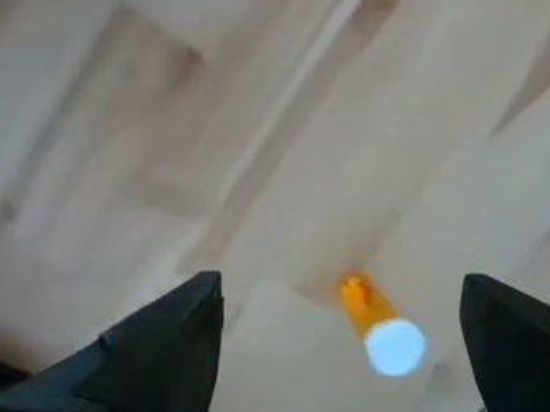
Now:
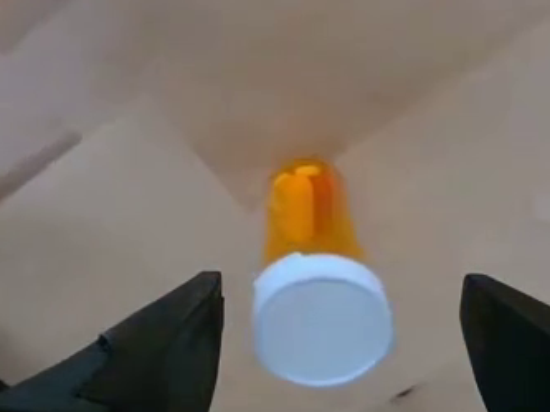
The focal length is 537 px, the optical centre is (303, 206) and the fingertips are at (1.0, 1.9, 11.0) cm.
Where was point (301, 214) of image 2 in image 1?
[359, 303]
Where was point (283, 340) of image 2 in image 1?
[384, 362]
